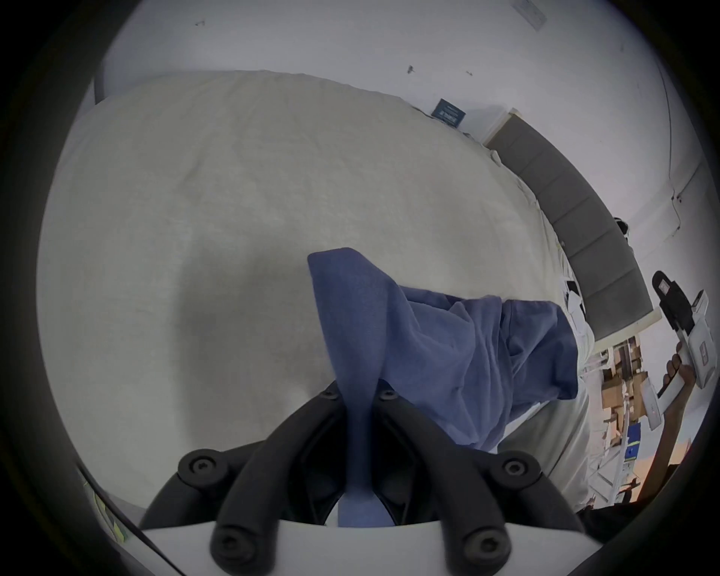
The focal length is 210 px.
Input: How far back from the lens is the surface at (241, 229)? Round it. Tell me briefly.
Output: Somewhere near 17 centimetres.
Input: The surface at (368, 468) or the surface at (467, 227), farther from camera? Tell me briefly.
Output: the surface at (467, 227)
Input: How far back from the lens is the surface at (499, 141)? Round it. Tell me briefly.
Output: Close to 80 centimetres.
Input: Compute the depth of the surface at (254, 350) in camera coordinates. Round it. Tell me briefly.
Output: Its depth is about 14 centimetres.
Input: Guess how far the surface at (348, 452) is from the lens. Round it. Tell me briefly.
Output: 8 centimetres.
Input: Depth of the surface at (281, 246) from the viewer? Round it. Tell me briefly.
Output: Roughly 18 centimetres from the viewpoint.
